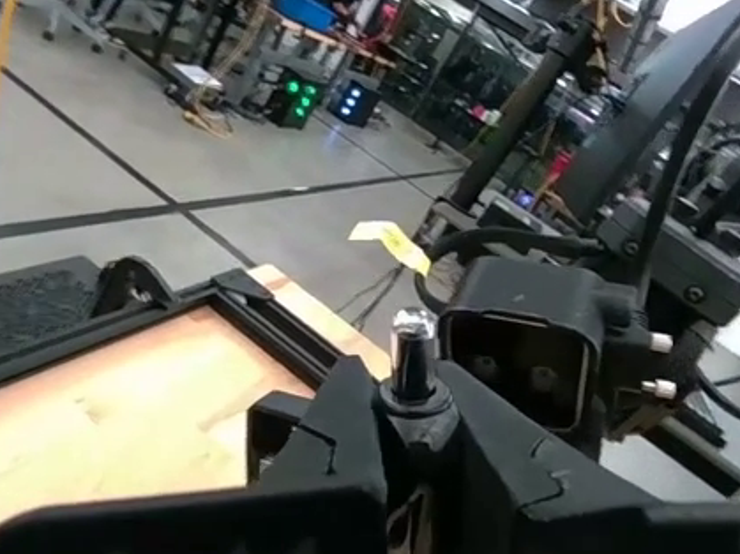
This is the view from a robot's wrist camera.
Given point (483,64) and point (465,348), the farther one from the lens is point (483,64).
Looking through the camera, point (188,25) is about 4.15 m away.
Going straight from point (465,348) to point (260,104) covers 4.60 m.
A straight line from point (75,207) to point (124,37) would be 2.40 m long.
Point (124,37) is at a depth of 4.03 m.
